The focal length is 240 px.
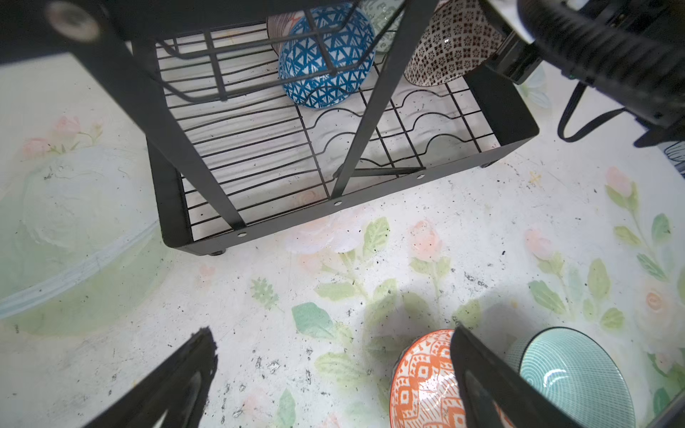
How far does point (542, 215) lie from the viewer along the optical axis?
0.333 m

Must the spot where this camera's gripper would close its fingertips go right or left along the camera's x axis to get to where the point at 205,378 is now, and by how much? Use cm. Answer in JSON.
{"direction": "left", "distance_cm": 4.5}

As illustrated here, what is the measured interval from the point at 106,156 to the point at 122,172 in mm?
29

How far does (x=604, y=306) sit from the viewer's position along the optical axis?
0.305 m

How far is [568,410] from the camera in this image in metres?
0.244

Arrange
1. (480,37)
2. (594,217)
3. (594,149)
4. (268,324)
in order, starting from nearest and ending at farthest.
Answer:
(268,324)
(480,37)
(594,217)
(594,149)

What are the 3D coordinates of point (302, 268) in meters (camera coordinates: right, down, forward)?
(-0.037, 0.066, 0.276)

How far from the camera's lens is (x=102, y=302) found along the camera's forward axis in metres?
0.243

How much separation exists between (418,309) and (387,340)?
0.162ft

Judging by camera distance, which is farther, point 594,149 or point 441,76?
point 594,149

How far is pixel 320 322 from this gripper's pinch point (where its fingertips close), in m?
0.182

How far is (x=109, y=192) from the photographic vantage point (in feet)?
0.898

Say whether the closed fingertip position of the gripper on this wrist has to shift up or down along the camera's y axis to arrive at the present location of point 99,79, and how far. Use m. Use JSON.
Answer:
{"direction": "up", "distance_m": 0.083}

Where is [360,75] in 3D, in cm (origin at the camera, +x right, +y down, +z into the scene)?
(3.4, -15.7, 30.9)

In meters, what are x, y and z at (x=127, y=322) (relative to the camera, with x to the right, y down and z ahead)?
(-0.207, 0.110, 0.241)

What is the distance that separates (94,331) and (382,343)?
29.1 cm

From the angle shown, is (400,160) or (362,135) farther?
(400,160)

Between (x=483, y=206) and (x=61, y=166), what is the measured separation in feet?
1.708

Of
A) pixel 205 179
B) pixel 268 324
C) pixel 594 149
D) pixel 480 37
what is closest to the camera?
pixel 205 179

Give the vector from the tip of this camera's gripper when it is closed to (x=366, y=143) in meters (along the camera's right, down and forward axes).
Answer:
(0.022, -0.088, 0.060)

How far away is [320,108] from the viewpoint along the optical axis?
333 mm

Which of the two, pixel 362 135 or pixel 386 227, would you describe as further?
pixel 386 227

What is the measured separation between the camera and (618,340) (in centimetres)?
29.5

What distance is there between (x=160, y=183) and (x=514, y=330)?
1.343ft

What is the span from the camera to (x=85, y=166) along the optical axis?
0.279 m

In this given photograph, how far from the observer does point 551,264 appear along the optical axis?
314 mm

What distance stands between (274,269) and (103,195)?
0.688ft
